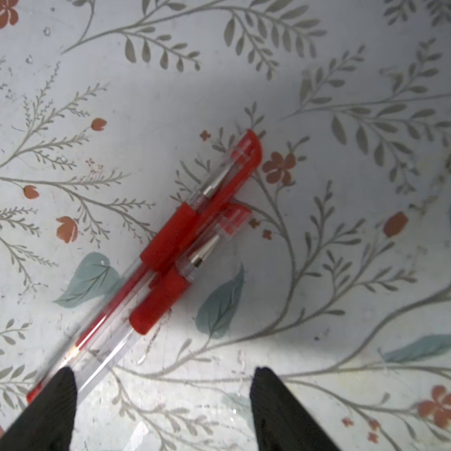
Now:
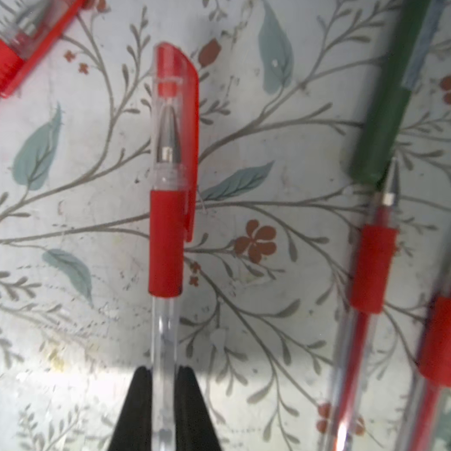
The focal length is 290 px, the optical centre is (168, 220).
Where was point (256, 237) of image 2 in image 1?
[442, 402]
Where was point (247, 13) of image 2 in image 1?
[437, 187]
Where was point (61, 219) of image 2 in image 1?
[240, 366]
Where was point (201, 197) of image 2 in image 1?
[383, 359]
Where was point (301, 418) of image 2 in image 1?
out of view
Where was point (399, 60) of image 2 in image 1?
out of view
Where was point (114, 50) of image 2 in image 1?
[298, 219]
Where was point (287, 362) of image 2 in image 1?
out of view
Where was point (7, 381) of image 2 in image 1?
out of view
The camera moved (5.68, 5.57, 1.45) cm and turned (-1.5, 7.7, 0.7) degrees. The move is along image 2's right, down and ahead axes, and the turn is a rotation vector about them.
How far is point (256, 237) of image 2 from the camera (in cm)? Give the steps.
In image 1: (442, 402)
Lens distortion: small, but non-square pixels can throw off triangulation
Depth by eye: about 11.2 cm
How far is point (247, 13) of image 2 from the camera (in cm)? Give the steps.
In image 1: (437, 187)
Lens distortion: small, but non-square pixels can throw off triangulation
Depth by eye: about 10.7 cm
